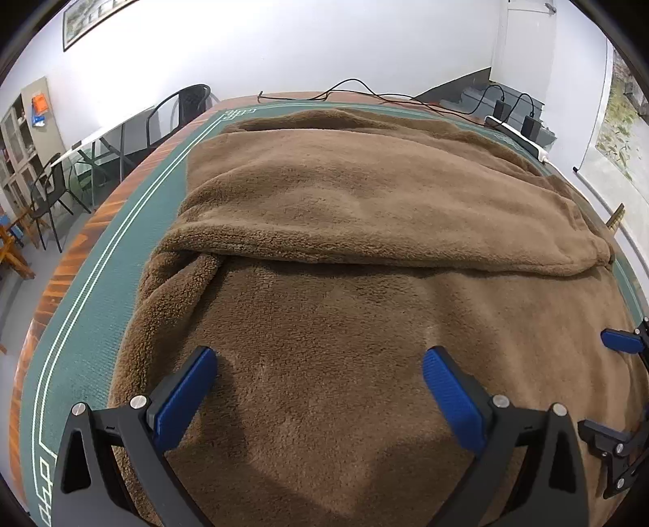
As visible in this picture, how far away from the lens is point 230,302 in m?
0.128

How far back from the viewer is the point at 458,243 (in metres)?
0.131

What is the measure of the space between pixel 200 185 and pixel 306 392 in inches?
5.99

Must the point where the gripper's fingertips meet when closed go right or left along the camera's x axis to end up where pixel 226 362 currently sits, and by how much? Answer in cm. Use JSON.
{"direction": "left", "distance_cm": 4.4}

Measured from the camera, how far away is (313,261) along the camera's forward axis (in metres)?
0.137

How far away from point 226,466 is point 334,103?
2.006 feet

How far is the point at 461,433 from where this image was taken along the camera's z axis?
0.063m

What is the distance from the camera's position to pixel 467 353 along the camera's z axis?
0.107 meters

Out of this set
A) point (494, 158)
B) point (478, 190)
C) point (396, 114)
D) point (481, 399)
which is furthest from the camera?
point (396, 114)

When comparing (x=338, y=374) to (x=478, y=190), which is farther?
(x=478, y=190)

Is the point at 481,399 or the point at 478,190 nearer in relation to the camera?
the point at 481,399

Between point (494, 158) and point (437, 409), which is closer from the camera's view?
point (437, 409)

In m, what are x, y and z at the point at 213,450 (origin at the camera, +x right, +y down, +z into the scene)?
(-0.047, 0.076, 0.082)

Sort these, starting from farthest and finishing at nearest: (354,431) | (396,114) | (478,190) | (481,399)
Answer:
(396,114), (478,190), (354,431), (481,399)

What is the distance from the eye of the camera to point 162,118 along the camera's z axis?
152.1 centimetres

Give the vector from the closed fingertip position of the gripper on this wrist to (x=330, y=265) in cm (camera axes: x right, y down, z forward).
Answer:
(0.7, -4.1, 1.4)

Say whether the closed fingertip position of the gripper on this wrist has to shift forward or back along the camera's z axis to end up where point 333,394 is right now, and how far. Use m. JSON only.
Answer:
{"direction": "back", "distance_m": 0.030}

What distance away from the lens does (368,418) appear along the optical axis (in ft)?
0.306

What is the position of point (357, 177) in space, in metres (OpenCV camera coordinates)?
(0.026, -0.067, 0.159)

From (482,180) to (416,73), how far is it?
6.672 feet

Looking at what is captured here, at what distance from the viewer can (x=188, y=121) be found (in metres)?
1.497

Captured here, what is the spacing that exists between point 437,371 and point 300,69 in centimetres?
206.0

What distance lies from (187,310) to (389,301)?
0.109 m

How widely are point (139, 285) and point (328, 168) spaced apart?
0.145 meters

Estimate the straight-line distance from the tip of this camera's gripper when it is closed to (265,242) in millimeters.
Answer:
60

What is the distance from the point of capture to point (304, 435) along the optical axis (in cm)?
8.9

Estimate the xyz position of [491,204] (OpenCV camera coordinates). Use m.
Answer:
(0.137, -0.057, 0.158)
